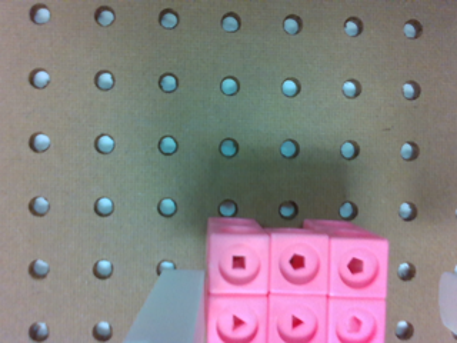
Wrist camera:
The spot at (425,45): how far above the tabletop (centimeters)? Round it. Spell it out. Zero centimetres
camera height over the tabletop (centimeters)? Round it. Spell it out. Eighteen centimetres
